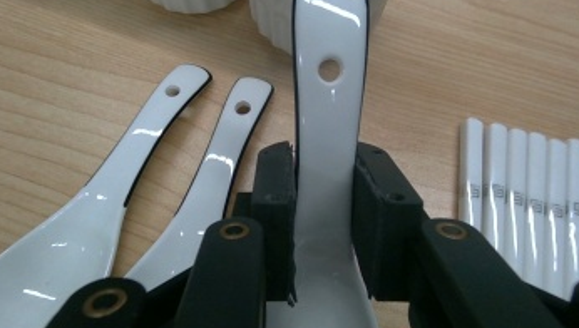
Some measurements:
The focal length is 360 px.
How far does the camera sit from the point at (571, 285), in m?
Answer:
0.134 m.
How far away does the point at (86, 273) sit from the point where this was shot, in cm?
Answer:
12.8 cm.
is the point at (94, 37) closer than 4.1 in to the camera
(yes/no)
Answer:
No.
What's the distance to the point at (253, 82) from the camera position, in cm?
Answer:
15.9 cm.
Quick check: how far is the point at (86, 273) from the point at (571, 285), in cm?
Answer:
17.5 cm.
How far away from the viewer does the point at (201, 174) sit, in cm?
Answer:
13.9 cm.
